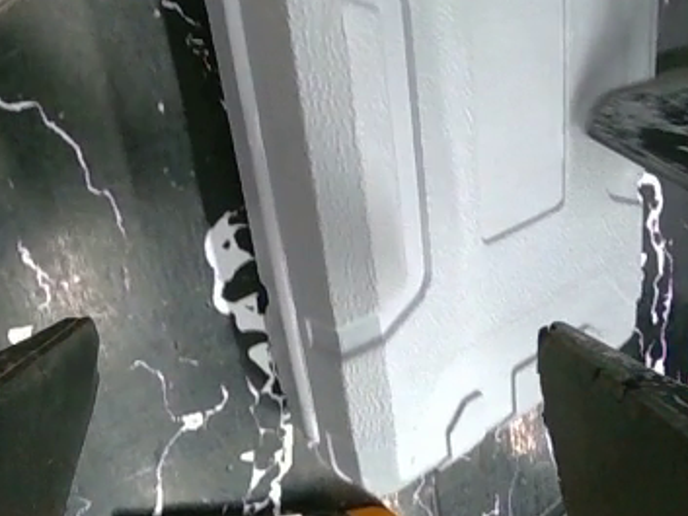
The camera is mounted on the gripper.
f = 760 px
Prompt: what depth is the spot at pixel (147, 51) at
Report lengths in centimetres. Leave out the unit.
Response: 17.5

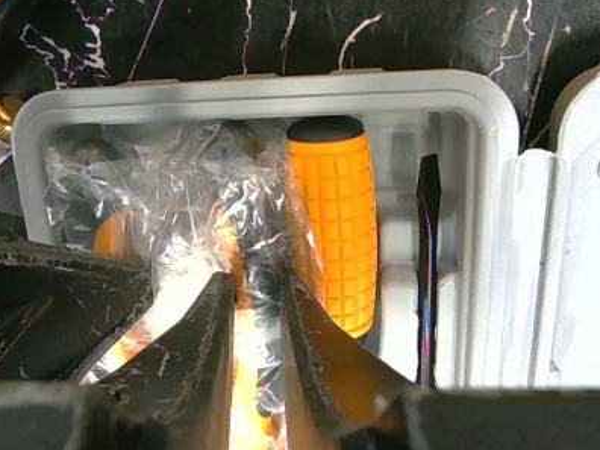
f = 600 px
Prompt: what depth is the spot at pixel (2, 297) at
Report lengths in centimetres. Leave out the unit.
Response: 12.0

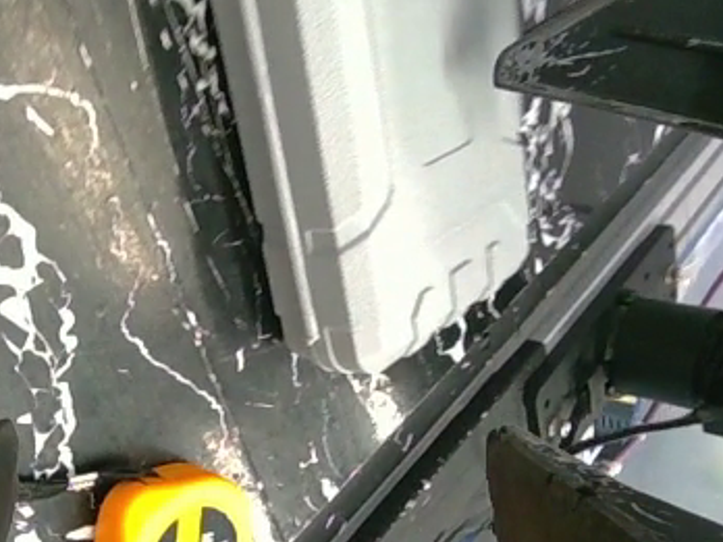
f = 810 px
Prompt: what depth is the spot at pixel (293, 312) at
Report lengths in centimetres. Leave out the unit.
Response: 29.0

